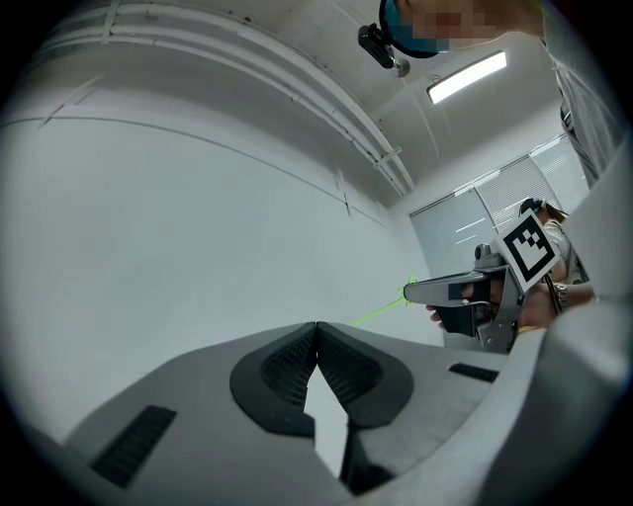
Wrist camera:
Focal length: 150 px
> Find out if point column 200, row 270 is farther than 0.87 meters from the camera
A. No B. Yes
A
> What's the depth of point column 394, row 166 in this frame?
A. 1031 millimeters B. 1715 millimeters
B
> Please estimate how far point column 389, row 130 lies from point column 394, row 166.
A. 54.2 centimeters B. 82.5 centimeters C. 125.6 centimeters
B
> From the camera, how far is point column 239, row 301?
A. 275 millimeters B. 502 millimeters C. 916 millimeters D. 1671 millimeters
B
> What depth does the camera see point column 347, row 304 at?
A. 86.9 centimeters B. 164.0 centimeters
A
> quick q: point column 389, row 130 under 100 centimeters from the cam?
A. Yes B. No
B
